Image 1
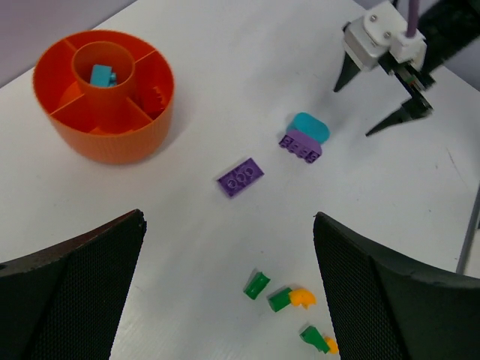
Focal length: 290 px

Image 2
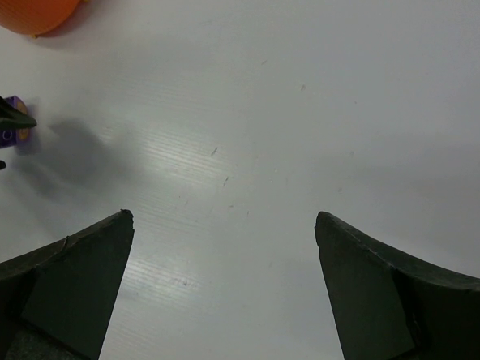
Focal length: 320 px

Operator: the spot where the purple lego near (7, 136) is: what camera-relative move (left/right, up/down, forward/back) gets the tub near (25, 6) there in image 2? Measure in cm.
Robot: 4.3cm to the left; 14.2cm down; 3.1cm forward
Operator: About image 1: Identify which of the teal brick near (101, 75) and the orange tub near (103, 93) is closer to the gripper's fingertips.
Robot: The orange tub
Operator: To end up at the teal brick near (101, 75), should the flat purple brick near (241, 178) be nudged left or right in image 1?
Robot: Left
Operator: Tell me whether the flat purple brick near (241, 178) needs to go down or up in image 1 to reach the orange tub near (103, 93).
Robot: Up
